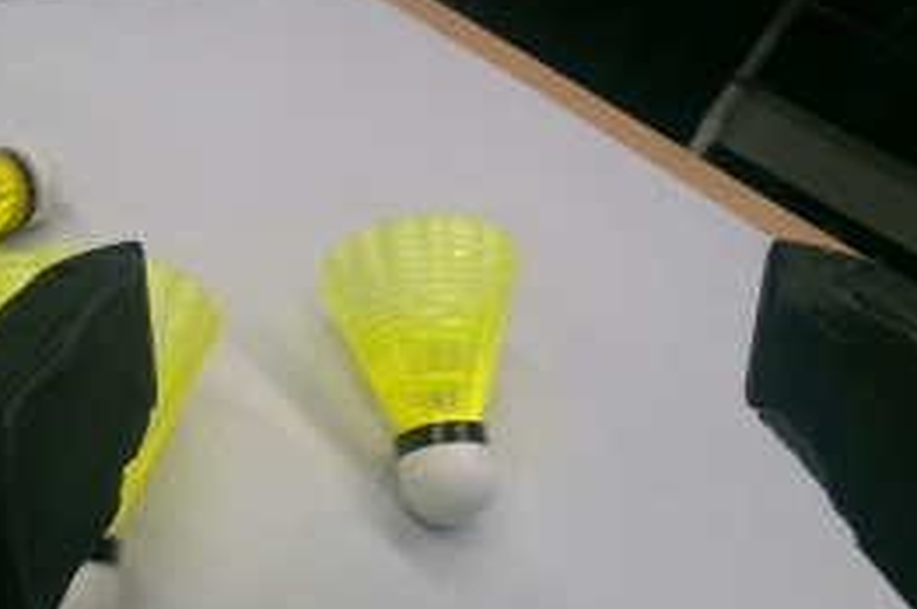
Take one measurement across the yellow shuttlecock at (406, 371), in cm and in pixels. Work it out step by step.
True size ≈ 7.1 cm
Opposite edges: (395, 469), (424, 215)
Size in pixels = √((424 - 395)² + (469 - 215)²) = 256 px
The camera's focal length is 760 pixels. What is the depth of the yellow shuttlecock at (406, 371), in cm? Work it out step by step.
Distance from the camera = focal length × true size / size in pixels = 760 × 7.1 / 256 = 21.1 cm
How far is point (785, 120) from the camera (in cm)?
159.1
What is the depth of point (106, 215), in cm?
26.7
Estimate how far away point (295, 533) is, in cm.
19.6
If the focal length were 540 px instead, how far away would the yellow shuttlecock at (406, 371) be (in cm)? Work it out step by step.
Distance from the camera = focal length × true size / size in pixels = 540 × 7.1 / 256 = 15.0 cm
